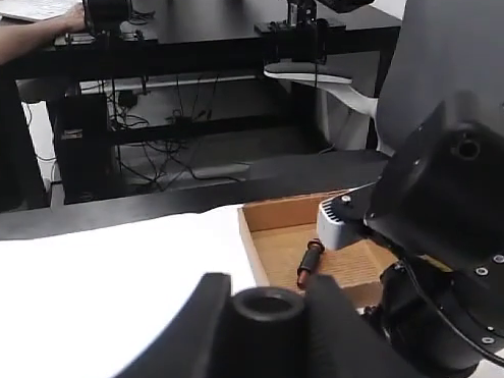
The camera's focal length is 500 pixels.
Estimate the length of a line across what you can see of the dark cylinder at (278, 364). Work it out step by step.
True span: about 1.6 cm
Opposite edges: (230, 363), (305, 366)
Apparent span = sqrt((305 - 230)^2 + (366 - 363)^2) = 75 px
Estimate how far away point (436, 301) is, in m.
0.263
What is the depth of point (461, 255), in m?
0.224
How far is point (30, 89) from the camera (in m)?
1.495
